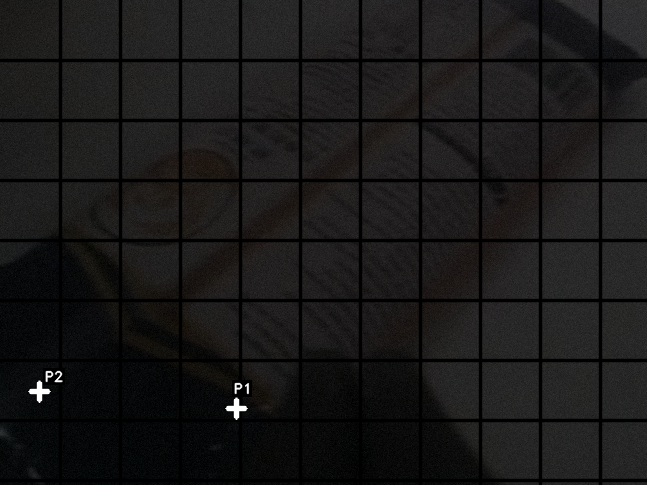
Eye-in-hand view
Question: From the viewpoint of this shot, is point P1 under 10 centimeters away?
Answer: no

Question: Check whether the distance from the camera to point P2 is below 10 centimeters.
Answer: no

